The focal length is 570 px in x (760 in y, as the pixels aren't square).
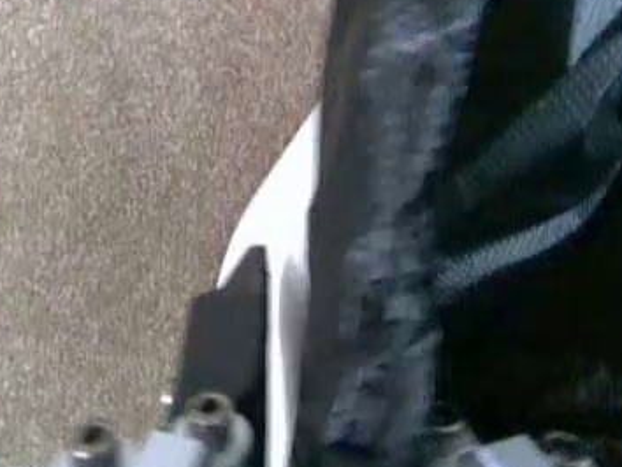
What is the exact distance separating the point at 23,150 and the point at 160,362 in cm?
11.0

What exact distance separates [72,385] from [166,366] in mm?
49

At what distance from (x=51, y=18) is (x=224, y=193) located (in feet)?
0.38

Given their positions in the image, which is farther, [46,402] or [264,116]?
[264,116]

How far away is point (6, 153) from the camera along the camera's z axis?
10.98 inches

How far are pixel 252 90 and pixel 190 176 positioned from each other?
5.5 centimetres

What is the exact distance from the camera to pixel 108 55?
0.31 metres

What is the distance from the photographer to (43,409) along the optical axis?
0.27 m

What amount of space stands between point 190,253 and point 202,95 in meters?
0.07

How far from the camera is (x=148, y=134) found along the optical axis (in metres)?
0.31

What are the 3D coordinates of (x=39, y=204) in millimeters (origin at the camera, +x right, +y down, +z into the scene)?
(-141, -12, 283)

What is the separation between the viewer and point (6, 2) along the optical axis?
0.937ft

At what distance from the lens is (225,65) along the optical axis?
33.4 cm

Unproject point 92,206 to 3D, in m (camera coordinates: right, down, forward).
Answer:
(-0.117, -0.011, 0.294)

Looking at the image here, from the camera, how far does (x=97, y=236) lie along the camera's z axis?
29.4 cm

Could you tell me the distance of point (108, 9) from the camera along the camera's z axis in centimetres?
30.8

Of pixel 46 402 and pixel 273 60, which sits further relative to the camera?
pixel 273 60

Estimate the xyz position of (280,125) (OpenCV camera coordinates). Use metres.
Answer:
(-0.019, -0.048, 0.345)

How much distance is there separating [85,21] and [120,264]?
10.0 centimetres

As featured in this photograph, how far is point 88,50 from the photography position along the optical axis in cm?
30.2
